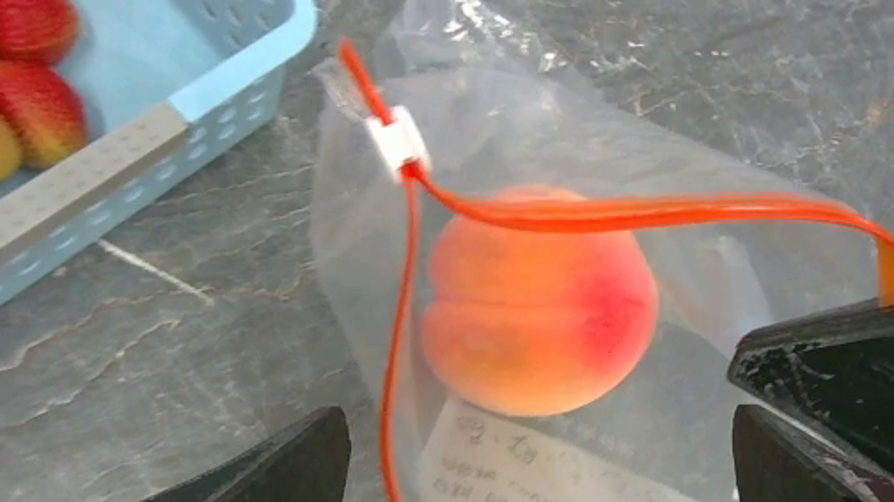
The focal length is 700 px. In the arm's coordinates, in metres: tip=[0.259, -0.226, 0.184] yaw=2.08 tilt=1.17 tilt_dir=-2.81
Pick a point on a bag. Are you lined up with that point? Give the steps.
Bag: pixel (547, 270)
Spot straight below the gripper: (387, 470)
Gap right in the picture ≈ 0.020 m
Gap up in the picture ≈ 0.050 m
Picture right, in the arm's axes = (cos(yaw), sin(yaw)) = (cos(2.08), sin(2.08)) = (-0.487, 0.873)
Picture up, in the arm's axes = (-sin(yaw), cos(yaw)) = (-0.873, -0.487)
Move = gap right · picture right + gap up · picture up = 0.020 · (-0.487, 0.873) + 0.050 · (-0.873, -0.487) = (-0.053, -0.007) m
Target = tip + move = (0.259, -0.226) + (-0.053, -0.007) = (0.206, -0.233) m
Distance to move = √((-0.053)² + (-0.007)²) = 0.053 m
Lined up (within 0.02 m)? 0.053 ≥ 0.02, so no
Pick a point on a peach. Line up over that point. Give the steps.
Peach: pixel (540, 320)
Spot straight below the gripper: (387, 470)
Gap right in the picture ≈ 0.020 m
Gap up in the picture ≈ 0.036 m
Picture right, in the arm's axes = (cos(yaw), sin(yaw)) = (cos(2.08), sin(2.08)) = (-0.487, 0.873)
Picture up, in the arm's axes = (-sin(yaw), cos(yaw)) = (-0.873, -0.487)
Move = gap right · picture right + gap up · picture up = 0.020 · (-0.487, 0.873) + 0.036 · (-0.873, -0.487) = (-0.041, 0.000) m
Target = tip + move = (0.259, -0.226) + (-0.041, 0.000) = (0.218, -0.226) m
Distance to move = √((-0.041)² + 0.000²) = 0.041 m
Lined up before the move (within 0.02 m)? 0.041 ≥ 0.02, so no
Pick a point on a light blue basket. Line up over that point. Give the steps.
Light blue basket: pixel (196, 15)
Spot straight below the gripper: (387, 470)
Gap right in the picture ≈ -0.095 m
Gap up in the picture ≈ 0.187 m
Picture right, in the arm's axes = (cos(yaw), sin(yaw)) = (cos(2.08), sin(2.08)) = (-0.487, 0.873)
Picture up, in the arm's axes = (-sin(yaw), cos(yaw)) = (-0.873, -0.487)
Move = gap right · picture right + gap up · picture up = -0.095 · (-0.487, 0.873) + 0.187 · (-0.873, -0.487) = (-0.117, -0.174) m
Target = tip + move = (0.259, -0.226) + (-0.117, -0.174) = (0.142, -0.400) m
Distance to move = √((-0.117)² + (-0.174)²) = 0.210 m
Lined up before the move (within 0.02 m)? 0.210 ≥ 0.02, so no
